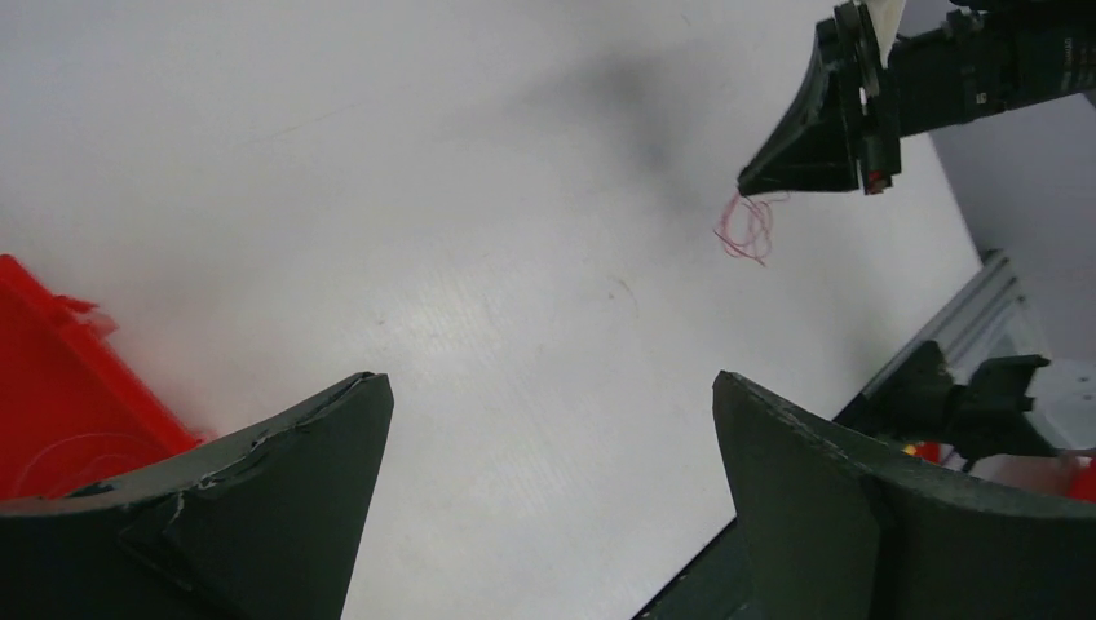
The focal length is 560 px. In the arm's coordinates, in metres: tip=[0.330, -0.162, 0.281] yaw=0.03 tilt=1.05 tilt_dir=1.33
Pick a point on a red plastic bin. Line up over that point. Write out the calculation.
Red plastic bin: pixel (89, 426)
Where the gripper would land: (394, 380)
Gap right in the image: about -0.166 m
Gap up in the image: about -0.027 m
Image right, in the arm's axes = (cos(yaw), sin(yaw)) = (cos(0.03), sin(0.03)) = (1.000, 0.030)
Image up, in the arm's axes = (-sin(yaw), cos(yaw)) = (-0.030, 1.000)
Move = gap right * image right + gap up * image up = -0.166 * (1.000, 0.030) + (-0.027) * (-0.030, 1.000) = (-0.165, -0.032) m
Goal = tip + move = (0.330, -0.162) + (-0.165, -0.032) = (0.165, -0.194) m
Distance to move = sqrt((-0.165)^2 + (-0.032)^2) = 0.168 m
Lined up before moving (within 0.02 m)? 0.168 >= 0.02, so no
